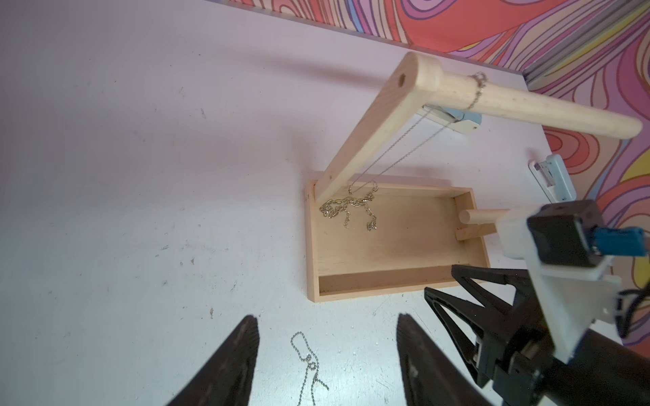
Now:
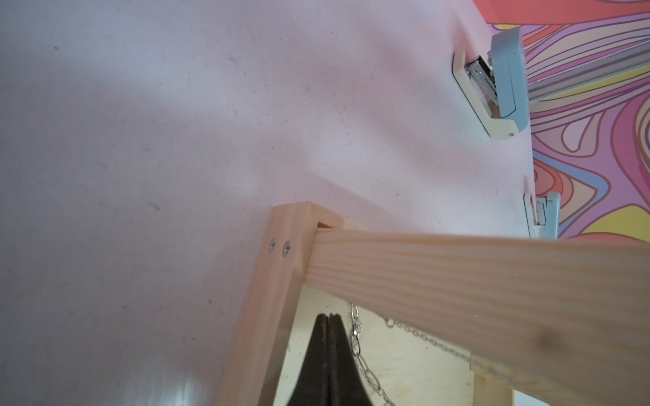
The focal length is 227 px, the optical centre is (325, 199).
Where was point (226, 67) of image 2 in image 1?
[286, 162]
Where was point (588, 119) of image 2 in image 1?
[592, 78]
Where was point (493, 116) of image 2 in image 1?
[454, 121]
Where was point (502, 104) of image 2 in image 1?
[453, 113]
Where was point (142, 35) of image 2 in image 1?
[264, 163]
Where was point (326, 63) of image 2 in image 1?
[322, 144]
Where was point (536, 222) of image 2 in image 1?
[550, 184]
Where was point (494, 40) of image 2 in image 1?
hidden
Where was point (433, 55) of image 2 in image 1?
hidden
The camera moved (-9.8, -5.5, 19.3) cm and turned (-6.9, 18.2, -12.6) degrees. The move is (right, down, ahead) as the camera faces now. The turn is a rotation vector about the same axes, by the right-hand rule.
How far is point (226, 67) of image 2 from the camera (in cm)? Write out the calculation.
Same point in image 1: (286, 162)
Lens distortion: small, but non-square pixels can throw off triangulation
Depth ≈ 11.4 cm
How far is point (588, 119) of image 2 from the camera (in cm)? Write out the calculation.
Same point in image 1: (592, 78)
Lens distortion: small, but non-square pixels can throw off triangulation
Depth ≈ 52.7 cm
